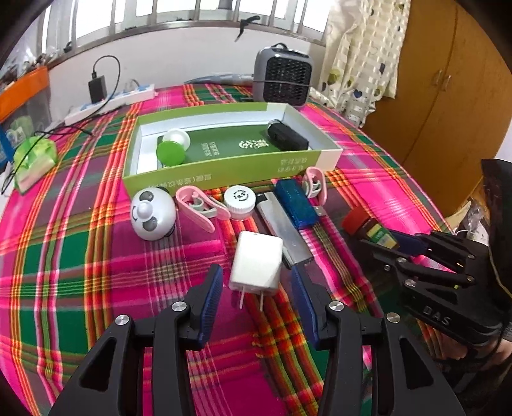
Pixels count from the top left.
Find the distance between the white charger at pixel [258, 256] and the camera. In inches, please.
5.0 in or so.
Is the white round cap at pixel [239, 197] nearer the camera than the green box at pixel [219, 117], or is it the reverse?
The white round cap is nearer.
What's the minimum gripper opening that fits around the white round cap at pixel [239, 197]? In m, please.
It's about 0.026 m across.
